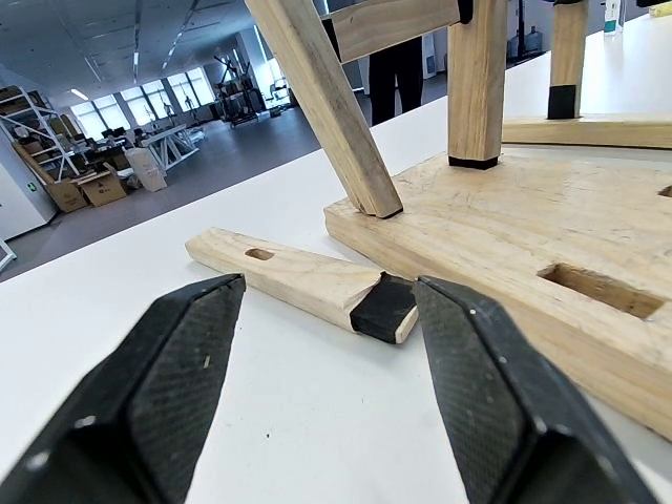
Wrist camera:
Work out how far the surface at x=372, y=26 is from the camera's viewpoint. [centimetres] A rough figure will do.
It's about 19 centimetres away.
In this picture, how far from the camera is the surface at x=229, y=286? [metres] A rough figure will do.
I'd estimate 0.09 metres.
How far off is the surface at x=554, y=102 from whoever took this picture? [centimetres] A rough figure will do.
Roughly 29 centimetres from the viewpoint.
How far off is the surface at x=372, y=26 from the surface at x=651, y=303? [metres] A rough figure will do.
0.19 metres or so.
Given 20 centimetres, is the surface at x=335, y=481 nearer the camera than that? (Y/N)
Y
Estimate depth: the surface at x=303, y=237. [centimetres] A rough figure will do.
29 centimetres or so.
